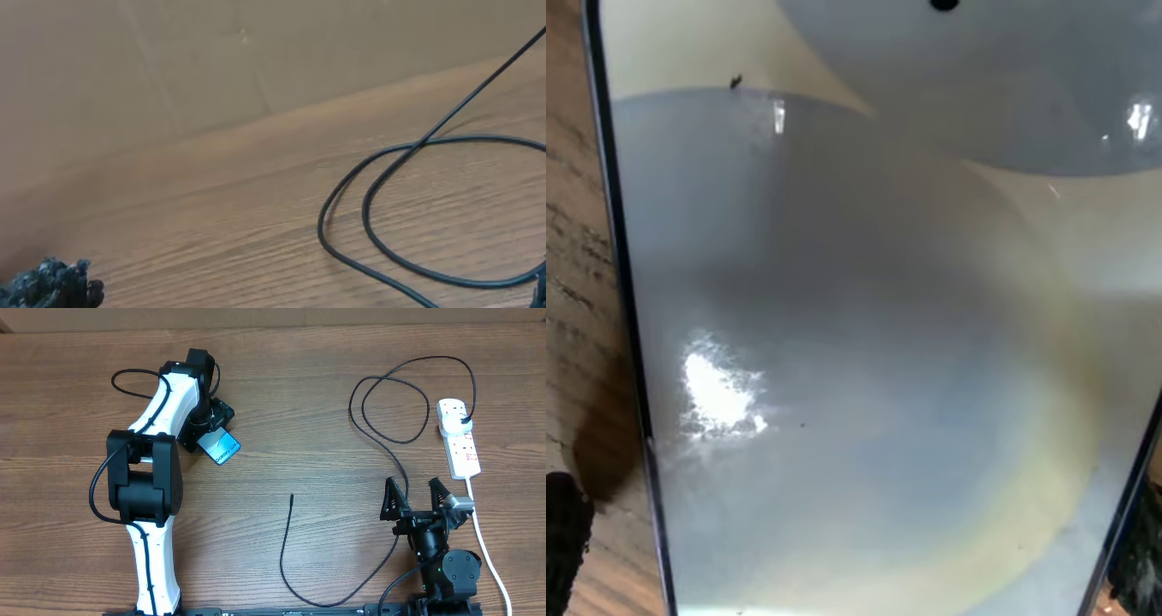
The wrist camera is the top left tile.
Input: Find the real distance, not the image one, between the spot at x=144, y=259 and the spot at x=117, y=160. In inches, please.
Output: About 11.3 in, straight-line.
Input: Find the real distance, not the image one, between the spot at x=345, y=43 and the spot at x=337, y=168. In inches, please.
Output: About 7.9 in, straight-line.
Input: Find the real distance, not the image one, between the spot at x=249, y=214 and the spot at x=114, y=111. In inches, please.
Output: About 13.5 in, straight-line.
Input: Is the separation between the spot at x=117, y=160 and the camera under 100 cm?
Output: yes
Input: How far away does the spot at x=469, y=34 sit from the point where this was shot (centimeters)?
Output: Somewhere near 56.1 cm.
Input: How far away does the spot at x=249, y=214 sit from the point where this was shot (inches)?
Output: Roughly 18.4 in.
